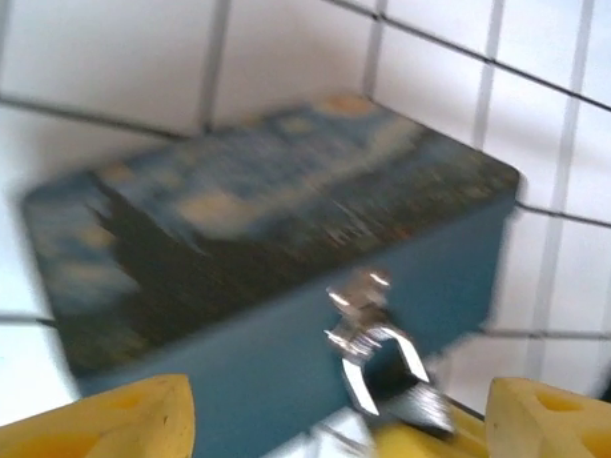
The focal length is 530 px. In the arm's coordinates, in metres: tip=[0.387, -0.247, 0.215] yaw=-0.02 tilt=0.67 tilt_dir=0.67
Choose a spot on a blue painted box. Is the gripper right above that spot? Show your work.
Blue painted box: pixel (191, 254)
Where the gripper would land: (219, 321)
Gap right in the picture ≈ 0.002 m
Gap up in the picture ≈ 0.015 m
Picture right, in the arm's axes = (cos(yaw), sin(yaw)) = (cos(-0.02), sin(-0.02)) = (1.000, -0.020)
Picture up, in the arm's axes = (-sin(yaw), cos(yaw)) = (0.020, 1.000)
Move = gap right × picture right + gap up × picture up = 0.002 × (1.000, -0.020) + 0.015 × (0.020, 1.000) = (0.002, 0.015) m
Goal = tip + move = (0.387, -0.247) + (0.002, 0.015) = (0.389, -0.232) m
Distance to move = √(0.002² + 0.015²) = 0.015 m
Lined up (within 0.02 m)? 0.015 < 0.02, so yes
